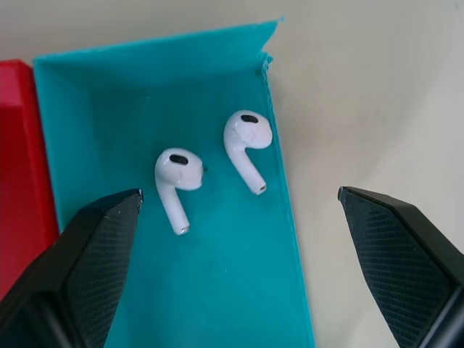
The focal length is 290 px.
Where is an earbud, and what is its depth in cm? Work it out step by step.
Position in the image: (177, 167)
Opposite edges: (178, 148), (178, 234)
Size in the image = 234 - 148 = 86 px
Actual size ≈ 3.8 cm
Distance from the camera = focal length · actual size / size in the image = 290 · 3.8 / 86 = 12.8 cm
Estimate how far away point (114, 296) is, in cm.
7.6
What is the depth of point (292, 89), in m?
0.14
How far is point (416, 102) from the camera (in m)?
0.14
